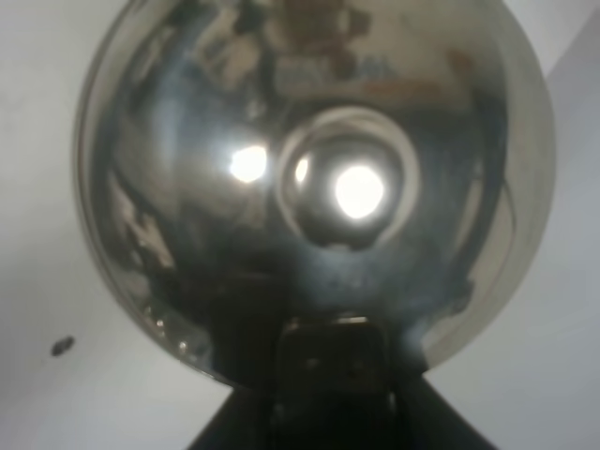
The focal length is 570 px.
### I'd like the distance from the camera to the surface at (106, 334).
25.3 centimetres

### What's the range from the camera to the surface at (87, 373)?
26.1 centimetres

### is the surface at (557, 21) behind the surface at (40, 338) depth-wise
Yep

